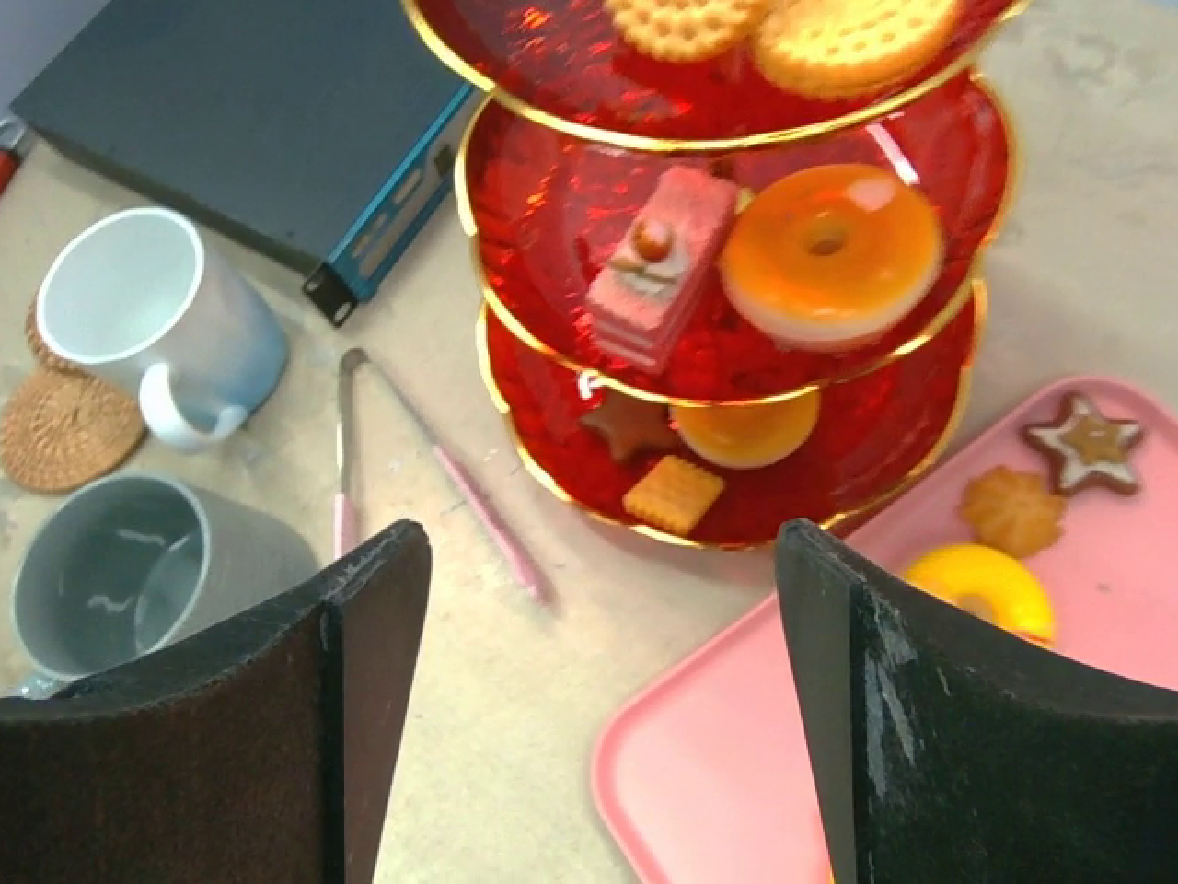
If a loop walks image rows from top to bottom, which of the rectangular yellow biscuit at <672, 496> or the yellow doughnut at <831, 258> does it hit last?
=> The rectangular yellow biscuit.
Going sideways from the right border of the picture to the brown star-shaped biscuit at <630, 422>, would the path cross the yellow doughnut at <831, 258>'s horizontal position?
=> Yes.
If both were identical tools, which would look smaller to this wrist camera, the yellow doughnut at <831, 258> or the brown star-shaped biscuit at <630, 422>?
=> The brown star-shaped biscuit.
A vertical line sweeps across the photo from right to left. Which does it reach last, the yellow doughnut at <831, 258> or the brown star-shaped biscuit at <630, 422>?
=> The brown star-shaped biscuit.
